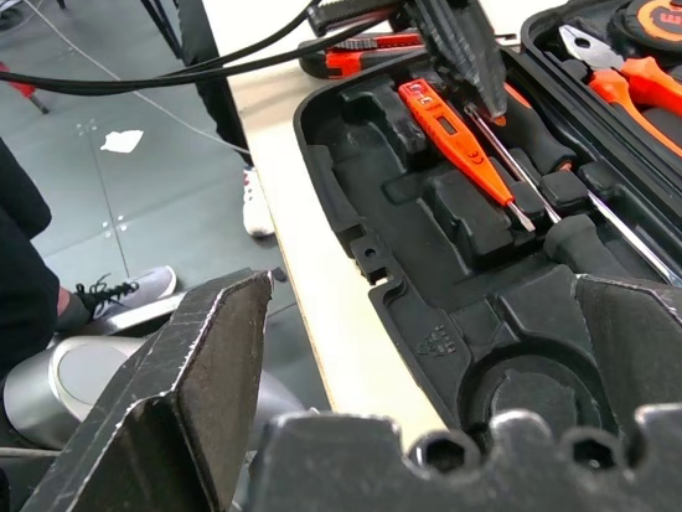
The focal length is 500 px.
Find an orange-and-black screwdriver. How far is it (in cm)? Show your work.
Position in the image: (444, 127)
Endpoints: (456, 166), (481, 146)
Size in the image = √((481 − 456)² + (166 − 146)²) = 32 px
Real size ≈ 1.6 cm
Depth = focal length × real size ÷ size in the image = 500 × 1.6 ÷ 32 = 25.0 cm
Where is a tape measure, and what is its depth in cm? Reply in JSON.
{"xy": [665, 20], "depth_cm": 28.7}
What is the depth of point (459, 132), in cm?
25.0
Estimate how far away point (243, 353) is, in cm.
8.3
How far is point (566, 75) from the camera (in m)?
0.27
